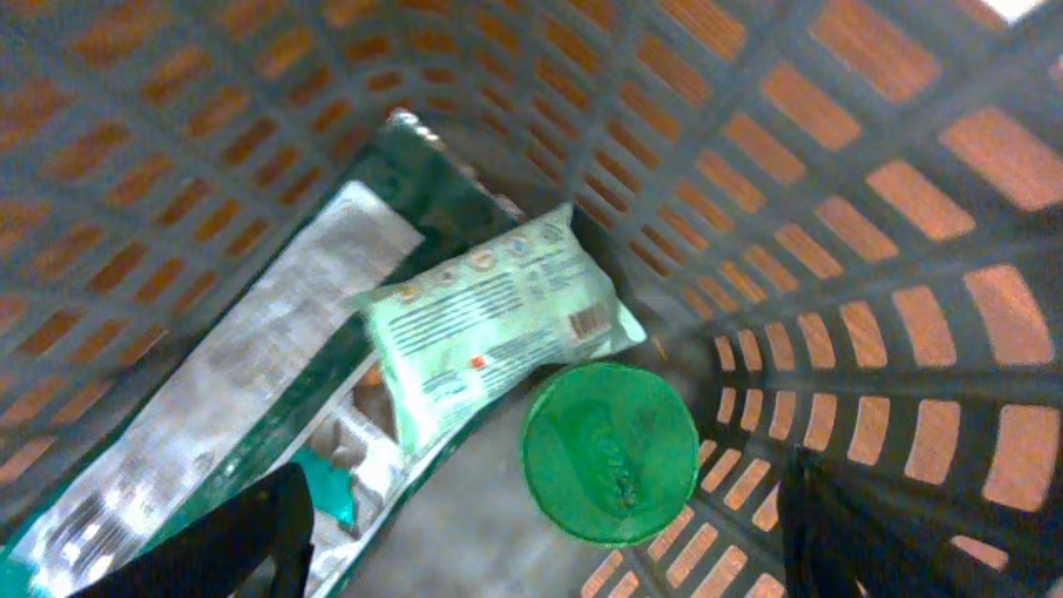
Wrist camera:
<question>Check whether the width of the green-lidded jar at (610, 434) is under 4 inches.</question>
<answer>yes</answer>
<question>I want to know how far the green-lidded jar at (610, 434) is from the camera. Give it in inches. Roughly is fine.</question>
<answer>~8 inches</answer>
